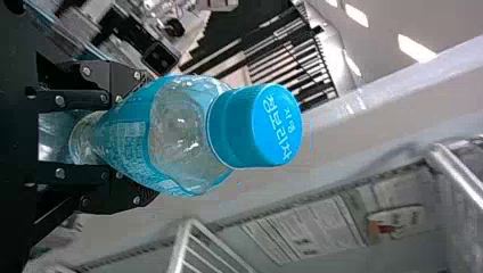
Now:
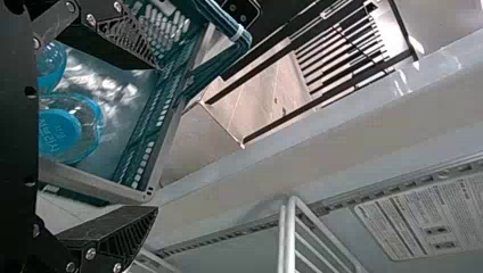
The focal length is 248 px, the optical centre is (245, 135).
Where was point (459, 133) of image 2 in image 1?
[299, 176]
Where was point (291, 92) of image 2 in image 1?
hidden
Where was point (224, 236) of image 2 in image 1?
[140, 250]
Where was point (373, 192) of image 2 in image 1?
[252, 215]
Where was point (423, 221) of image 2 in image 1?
[292, 235]
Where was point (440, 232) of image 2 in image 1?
[305, 243]
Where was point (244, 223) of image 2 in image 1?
[158, 239]
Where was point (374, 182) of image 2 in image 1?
[252, 207]
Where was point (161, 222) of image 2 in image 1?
[83, 240]
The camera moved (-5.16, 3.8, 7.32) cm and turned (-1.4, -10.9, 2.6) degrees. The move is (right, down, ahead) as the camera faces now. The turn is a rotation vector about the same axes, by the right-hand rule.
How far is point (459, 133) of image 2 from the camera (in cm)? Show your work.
Same point in image 1: (299, 176)
Lens distortion: small
Corrected for the turn = (299, 176) rotated by (1.4, 10.9, -2.6) degrees = (353, 168)
Disparity in x = 353 − 459 = -106 px
Pixels from centre = 353 − 245 = 108 px
Depth = (focal length × move right − pixels from centre × move ahead) ÷ disparity = (248 × (-5.16) − 108 × 7.32) ÷ (-106) = (-1279.68 − 790.56) ÷ (-106) = -2070.24 ÷ (-106) = 19.5 cm
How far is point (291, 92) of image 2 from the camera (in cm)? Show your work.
Same point in image 1: hidden, so can't triangulate
Estimated depth ≈ 250.6 cm
